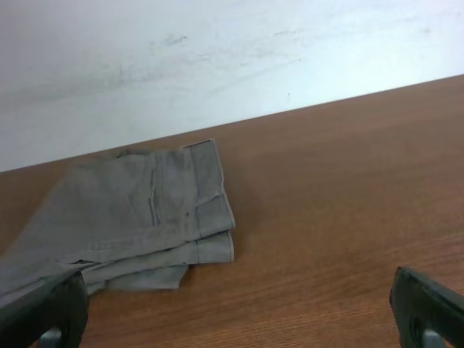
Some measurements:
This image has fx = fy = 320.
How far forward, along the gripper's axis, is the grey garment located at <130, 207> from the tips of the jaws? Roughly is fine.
Close to 10 in.

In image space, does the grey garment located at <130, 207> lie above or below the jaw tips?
The grey garment located at <130, 207> appears above the jaw tips in the photo.

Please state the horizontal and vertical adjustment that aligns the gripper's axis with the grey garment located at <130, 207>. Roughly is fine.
It's 6 in left and 5 in down.

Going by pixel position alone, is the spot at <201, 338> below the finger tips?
Yes.

